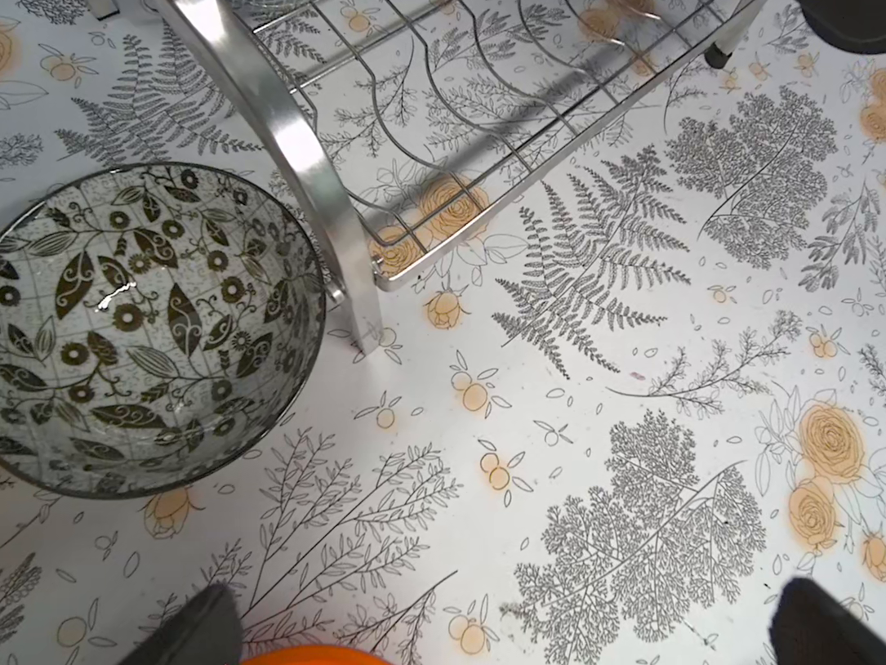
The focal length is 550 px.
### Which way does the dark floral bowl at (136, 335) have to go in the picture to reach the dish rack at (539, 19)? Up or down?
[A] up
[B] down
A

### left or right: which way does the dark floral bowl at (136, 335) go to reach the dish rack at (539, 19)?
[A] right
[B] left
A

### Choose farther or closer: relative to the camera, which way must the dark floral bowl at (136, 335) move to reach the dish rack at (539, 19)?
[A] closer
[B] farther
B

